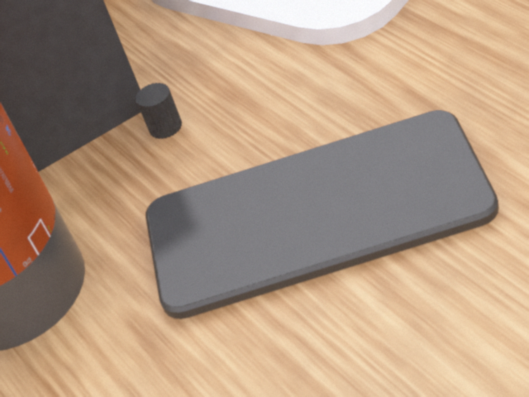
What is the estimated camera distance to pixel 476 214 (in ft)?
1.602

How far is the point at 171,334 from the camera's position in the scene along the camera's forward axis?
1.615 feet

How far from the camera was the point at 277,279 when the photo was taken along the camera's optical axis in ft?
1.608

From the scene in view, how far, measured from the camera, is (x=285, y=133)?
0.567 m

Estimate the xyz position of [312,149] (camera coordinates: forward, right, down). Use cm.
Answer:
(54.2, 2.4, -2.4)

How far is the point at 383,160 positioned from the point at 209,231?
0.090m

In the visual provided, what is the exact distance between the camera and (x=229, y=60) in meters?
0.621

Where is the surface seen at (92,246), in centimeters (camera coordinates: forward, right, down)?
(54.3, -8.5, 2.4)

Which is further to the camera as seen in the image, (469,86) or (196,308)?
(469,86)

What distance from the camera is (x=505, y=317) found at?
457mm

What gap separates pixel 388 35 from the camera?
0.603 m

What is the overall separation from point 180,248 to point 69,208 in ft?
0.266

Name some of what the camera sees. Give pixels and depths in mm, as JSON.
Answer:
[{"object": "phone", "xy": [316, 213], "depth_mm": 511}]

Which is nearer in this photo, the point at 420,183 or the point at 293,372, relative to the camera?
the point at 293,372

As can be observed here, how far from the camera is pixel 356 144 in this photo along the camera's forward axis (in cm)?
53.7

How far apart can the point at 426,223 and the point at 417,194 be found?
19 mm

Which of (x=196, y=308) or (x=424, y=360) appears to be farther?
(x=196, y=308)

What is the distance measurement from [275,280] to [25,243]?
0.368 feet
